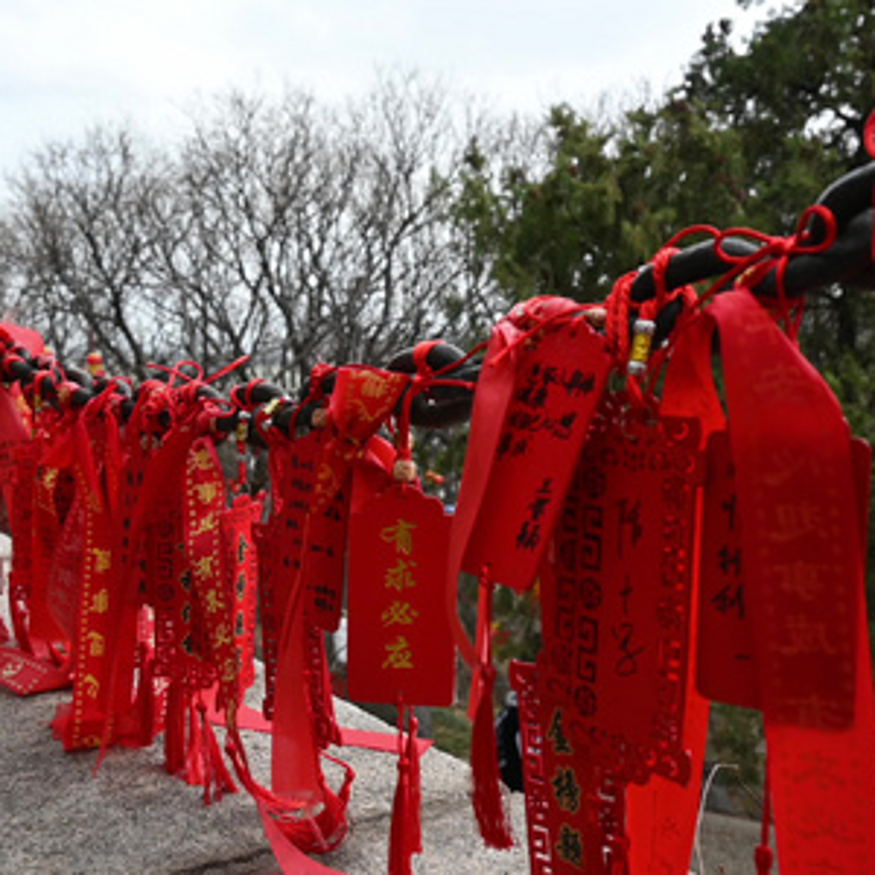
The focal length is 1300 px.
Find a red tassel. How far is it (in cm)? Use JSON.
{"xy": [485, 736], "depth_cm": 53.2}
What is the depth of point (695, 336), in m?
0.456
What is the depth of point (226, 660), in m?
0.729
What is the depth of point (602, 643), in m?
0.485
